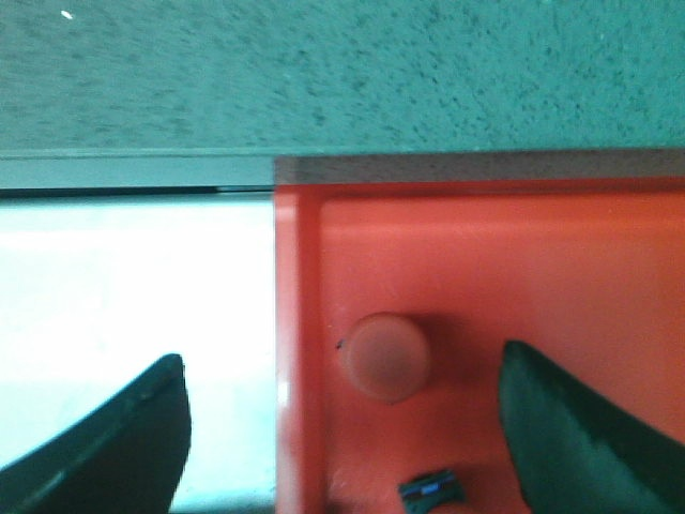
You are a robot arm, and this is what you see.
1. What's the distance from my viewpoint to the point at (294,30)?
220 millimeters
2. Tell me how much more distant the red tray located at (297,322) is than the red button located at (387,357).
42 millimeters
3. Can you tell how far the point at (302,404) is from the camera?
251 millimeters
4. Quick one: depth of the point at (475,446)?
275 millimeters
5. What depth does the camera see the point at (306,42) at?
219 millimeters
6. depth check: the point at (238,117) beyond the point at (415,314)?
No
